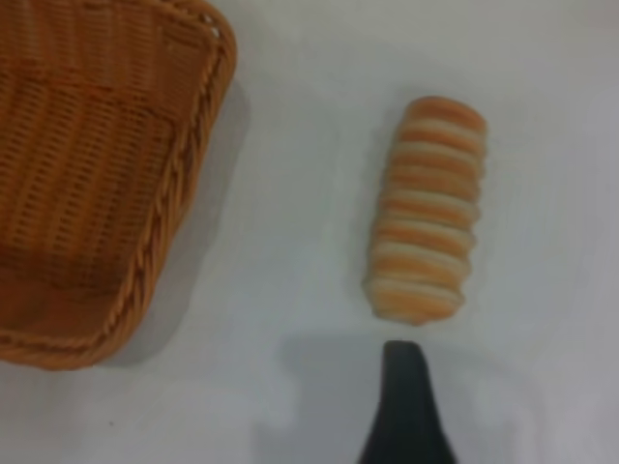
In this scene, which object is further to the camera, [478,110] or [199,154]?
[478,110]

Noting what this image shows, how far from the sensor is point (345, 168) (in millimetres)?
395

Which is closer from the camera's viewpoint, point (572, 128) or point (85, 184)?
point (85, 184)

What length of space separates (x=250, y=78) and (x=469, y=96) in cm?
15.3

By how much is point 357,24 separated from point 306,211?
0.472 ft

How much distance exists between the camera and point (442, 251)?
34.5 cm

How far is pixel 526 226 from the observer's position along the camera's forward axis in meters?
0.396

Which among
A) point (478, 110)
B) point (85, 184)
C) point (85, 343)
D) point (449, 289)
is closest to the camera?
point (85, 343)

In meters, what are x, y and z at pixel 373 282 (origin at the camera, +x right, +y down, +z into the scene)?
(0.041, 0.027, 0.349)

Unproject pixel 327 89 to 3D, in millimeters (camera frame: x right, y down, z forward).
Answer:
(16, -102, 408)

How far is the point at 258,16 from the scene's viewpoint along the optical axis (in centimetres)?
41.7

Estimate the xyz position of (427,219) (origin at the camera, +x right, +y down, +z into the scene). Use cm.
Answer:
(7.3, -1.0, 35.0)

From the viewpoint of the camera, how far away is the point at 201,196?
1.256 feet

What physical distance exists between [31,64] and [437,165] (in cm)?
26.5

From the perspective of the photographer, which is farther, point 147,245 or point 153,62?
point 153,62

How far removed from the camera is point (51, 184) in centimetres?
37.4

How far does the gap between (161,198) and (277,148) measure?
0.126 metres

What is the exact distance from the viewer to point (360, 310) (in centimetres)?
37.4

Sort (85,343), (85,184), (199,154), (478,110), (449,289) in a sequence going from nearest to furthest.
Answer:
(85,343), (199,154), (449,289), (85,184), (478,110)

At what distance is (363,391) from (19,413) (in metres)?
0.202

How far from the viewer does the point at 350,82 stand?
41.0 cm

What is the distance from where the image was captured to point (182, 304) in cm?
36.6

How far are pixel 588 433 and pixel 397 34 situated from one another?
294mm
